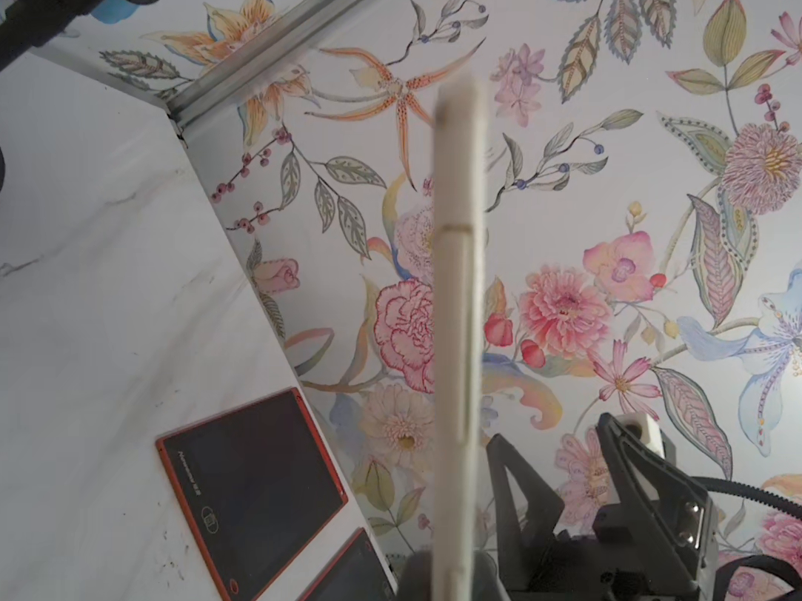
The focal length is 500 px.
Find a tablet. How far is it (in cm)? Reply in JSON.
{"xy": [248, 462], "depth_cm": 47.3}
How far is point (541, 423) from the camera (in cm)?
66.4
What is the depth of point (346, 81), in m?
0.683
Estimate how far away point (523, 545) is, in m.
0.290
